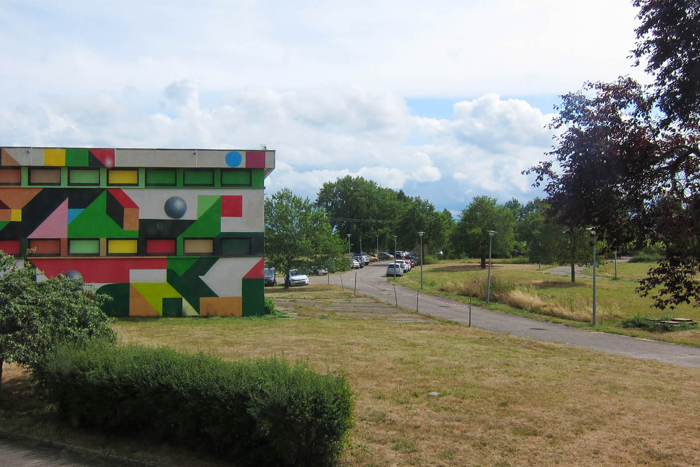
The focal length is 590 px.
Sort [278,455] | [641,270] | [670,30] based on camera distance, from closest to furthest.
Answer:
[670,30] < [278,455] < [641,270]

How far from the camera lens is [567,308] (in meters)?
33.4

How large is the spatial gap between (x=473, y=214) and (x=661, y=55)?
70640mm

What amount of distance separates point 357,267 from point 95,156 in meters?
55.9

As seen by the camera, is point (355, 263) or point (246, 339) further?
point (355, 263)

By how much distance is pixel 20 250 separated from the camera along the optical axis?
942 inches

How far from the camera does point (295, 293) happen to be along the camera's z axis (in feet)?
145

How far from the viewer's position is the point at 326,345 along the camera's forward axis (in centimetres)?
1873

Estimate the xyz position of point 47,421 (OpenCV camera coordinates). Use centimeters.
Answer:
(-532, 330, 1018)

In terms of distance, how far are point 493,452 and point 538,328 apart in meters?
20.7

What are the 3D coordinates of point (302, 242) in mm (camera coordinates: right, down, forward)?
(-4024, 750, 49844)

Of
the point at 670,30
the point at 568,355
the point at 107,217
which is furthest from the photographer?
the point at 107,217

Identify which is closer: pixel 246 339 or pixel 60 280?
pixel 60 280

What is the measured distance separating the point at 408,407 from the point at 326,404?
4044mm

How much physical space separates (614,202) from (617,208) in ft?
0.27

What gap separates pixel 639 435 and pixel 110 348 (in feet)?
30.0

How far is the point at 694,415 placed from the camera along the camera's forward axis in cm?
1178

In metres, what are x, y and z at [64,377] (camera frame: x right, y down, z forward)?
(-4.76, 2.39, 9.64)

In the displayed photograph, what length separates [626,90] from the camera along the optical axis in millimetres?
6829

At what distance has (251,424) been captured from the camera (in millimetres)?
7966

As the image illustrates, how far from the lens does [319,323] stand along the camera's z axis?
2553 cm

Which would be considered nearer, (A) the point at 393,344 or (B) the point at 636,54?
(B) the point at 636,54

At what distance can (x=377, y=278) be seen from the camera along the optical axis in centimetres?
6245
